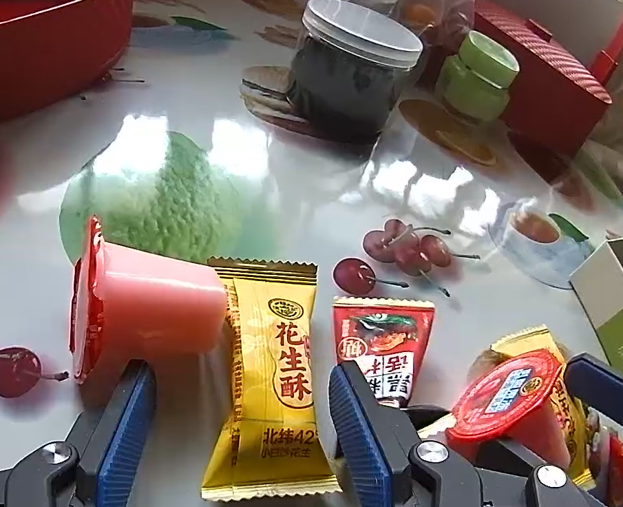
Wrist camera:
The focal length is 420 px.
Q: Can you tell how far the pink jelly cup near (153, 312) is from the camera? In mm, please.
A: 103 mm
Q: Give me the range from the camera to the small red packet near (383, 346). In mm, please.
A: 140 mm
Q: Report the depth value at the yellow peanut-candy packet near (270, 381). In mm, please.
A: 113 mm
